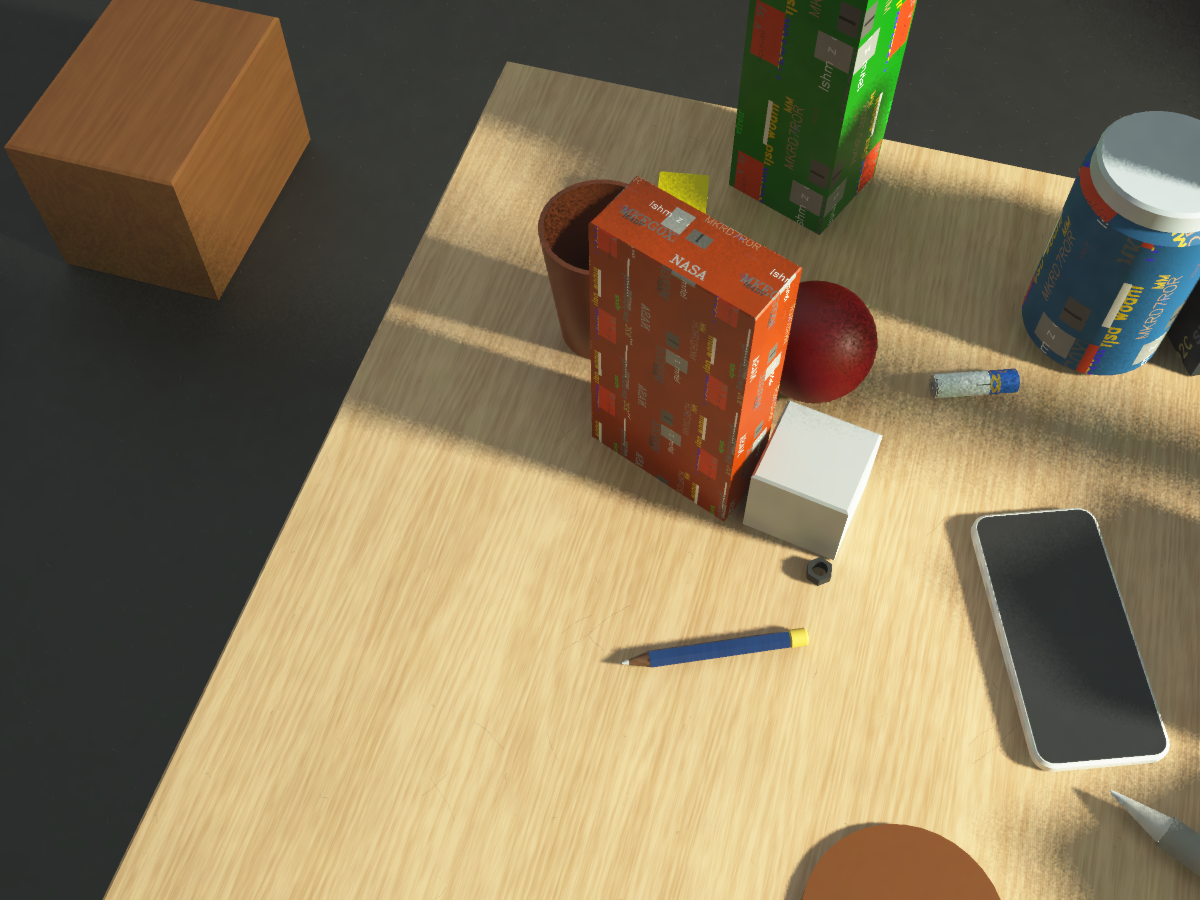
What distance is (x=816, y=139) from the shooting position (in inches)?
31.07

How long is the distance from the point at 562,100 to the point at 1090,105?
1.547 meters

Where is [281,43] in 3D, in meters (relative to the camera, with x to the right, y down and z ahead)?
(-0.472, -0.603, 1.957)

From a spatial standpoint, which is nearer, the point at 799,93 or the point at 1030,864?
the point at 1030,864

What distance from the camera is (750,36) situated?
2.508 feet

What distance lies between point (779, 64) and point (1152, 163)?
213 millimetres

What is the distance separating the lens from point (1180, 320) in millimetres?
788

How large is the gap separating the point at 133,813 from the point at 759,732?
1.128 m

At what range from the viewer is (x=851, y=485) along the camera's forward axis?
0.689m

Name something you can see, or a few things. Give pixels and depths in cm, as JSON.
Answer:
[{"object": "pencil", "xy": [721, 648], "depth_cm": 68.9}, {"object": "block", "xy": [810, 479], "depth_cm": 69.1}]

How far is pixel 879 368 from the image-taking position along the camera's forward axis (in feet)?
2.606

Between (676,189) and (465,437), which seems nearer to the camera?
(465,437)

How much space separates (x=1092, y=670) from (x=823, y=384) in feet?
0.677

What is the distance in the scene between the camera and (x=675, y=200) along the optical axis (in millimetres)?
618

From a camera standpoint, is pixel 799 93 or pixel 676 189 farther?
pixel 676 189

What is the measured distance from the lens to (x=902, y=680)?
689 millimetres

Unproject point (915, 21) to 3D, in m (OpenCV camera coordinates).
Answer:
(0.546, -0.742, 2.285)

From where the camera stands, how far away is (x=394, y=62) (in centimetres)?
223.6
